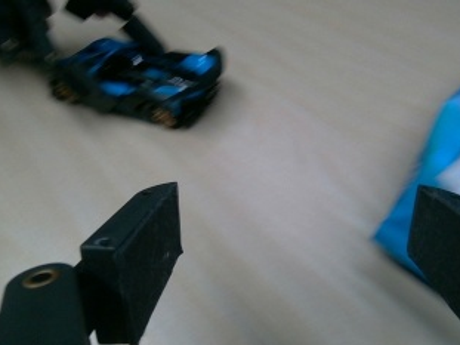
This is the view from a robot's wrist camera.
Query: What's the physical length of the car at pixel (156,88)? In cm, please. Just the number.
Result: 11.4
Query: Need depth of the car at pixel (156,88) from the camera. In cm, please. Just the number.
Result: 23.0
